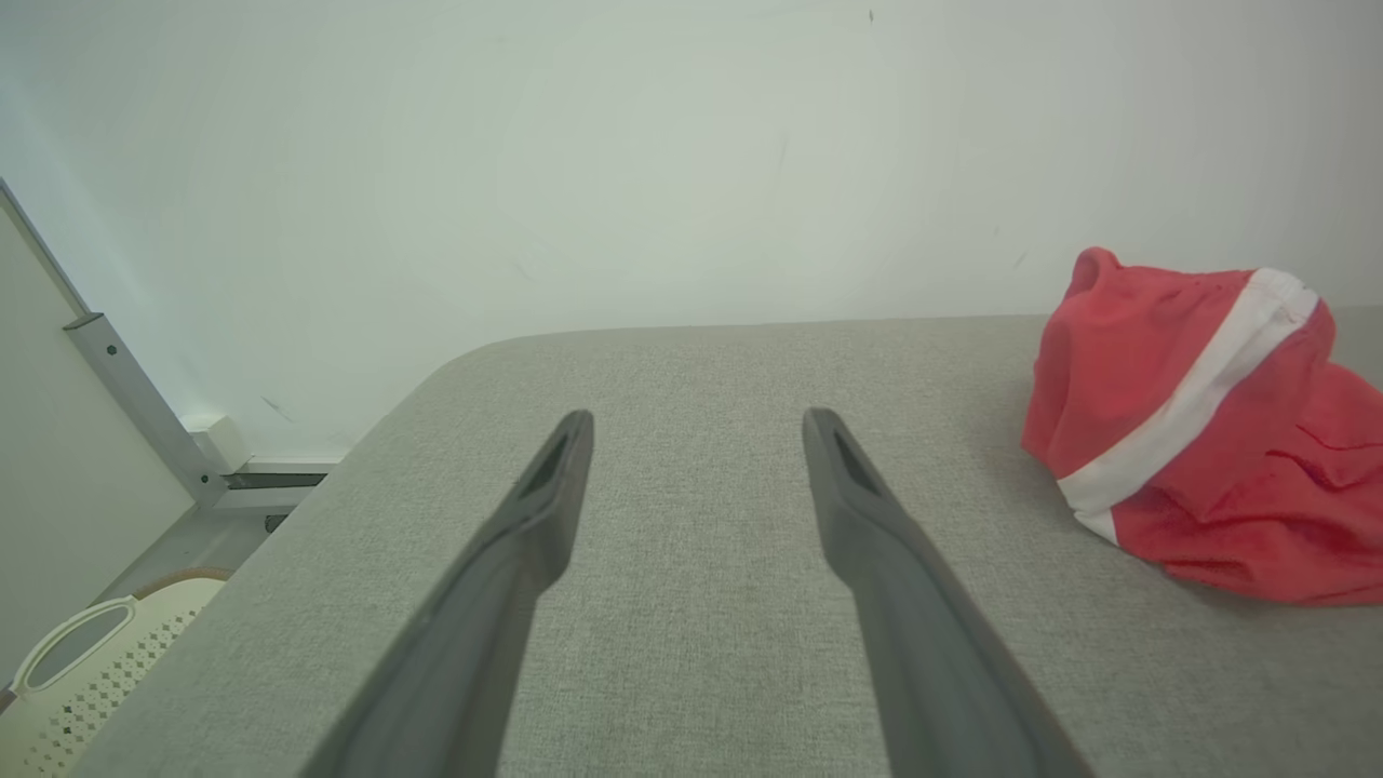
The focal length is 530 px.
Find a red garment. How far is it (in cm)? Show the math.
Pixel: (1203, 433)
Edges: (1195, 579), (1233, 272)
Span in pixels = √((1233 - 1195)² + (579 - 272)²) = 309 px
Physical span ≈ 12.8 cm
Depth = focal length × physical span / span in pixels = 530 × 12.8 / 309 = 22.0 cm
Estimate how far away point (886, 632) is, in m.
0.071
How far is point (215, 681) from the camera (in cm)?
24.1
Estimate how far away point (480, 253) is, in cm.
64.1
